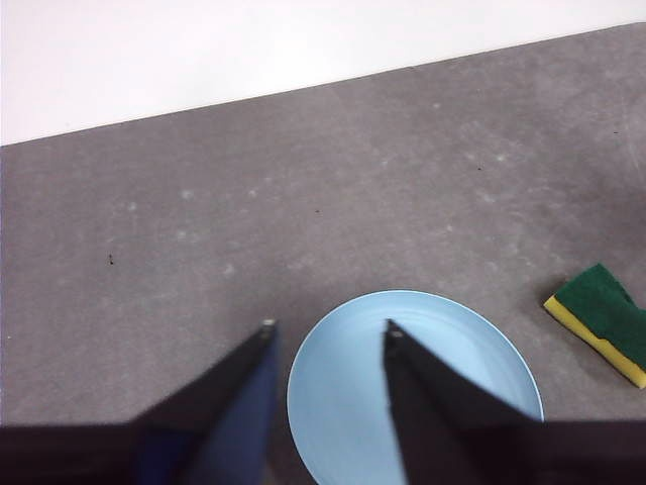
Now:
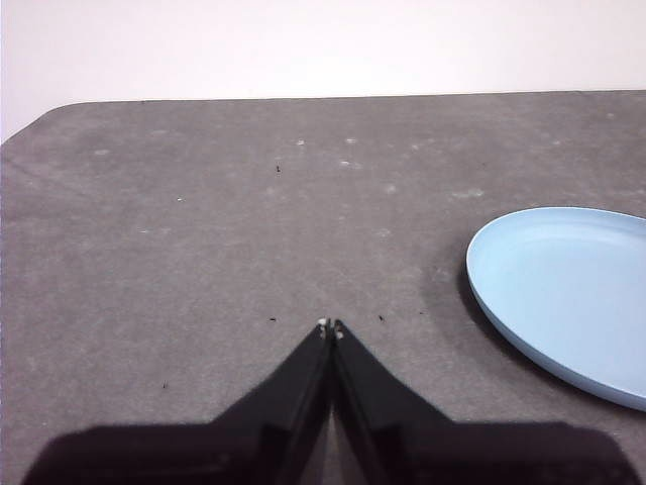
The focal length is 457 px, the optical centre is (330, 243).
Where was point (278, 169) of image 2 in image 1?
[110, 260]
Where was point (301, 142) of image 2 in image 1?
[133, 207]
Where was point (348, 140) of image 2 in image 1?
[184, 194]
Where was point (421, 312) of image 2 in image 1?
hidden
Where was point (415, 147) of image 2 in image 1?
[253, 193]
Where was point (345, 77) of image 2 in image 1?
[172, 91]
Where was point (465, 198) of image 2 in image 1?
[298, 270]
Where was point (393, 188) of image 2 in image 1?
[231, 268]
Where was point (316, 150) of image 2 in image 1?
[150, 217]
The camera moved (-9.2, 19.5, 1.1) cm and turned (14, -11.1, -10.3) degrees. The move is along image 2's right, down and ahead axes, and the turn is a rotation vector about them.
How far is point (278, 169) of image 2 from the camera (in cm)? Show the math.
Same point in image 1: (110, 260)
Lens distortion: small
With the camera's turn undone = (110, 260) rotated by (-14, 11.1, 10.3) degrees = (197, 338)
Shift in y = 338 - 169 = 169 px
Pixels from centre = 338 - 243 = 95 px
Depth = (focal length * move down - pixels from centre * move ahead) / shift = (457 * 19.5 - 95 * 1.1) / 169 = (8911.5 - 104.5) / 169 = 8807 / 169 = 52.1 cm
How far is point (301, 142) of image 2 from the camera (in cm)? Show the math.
Same point in image 1: (133, 207)
Lens distortion: small
With the camera's turn undone = (133, 207) rotated by (-14, 11.1, 10.3) degrees = (230, 293)
Shift in y = 293 - 142 = 151 px
Pixels from centre = 293 - 243 = 50 px
Depth = (focal length * move down - pixels from centre * move ahead) / shift = (457 * 19.5 - 50 * 1.1) / 151 = (8911.5 - 55) / 151 = 8856.5 / 151 = 58.7 cm
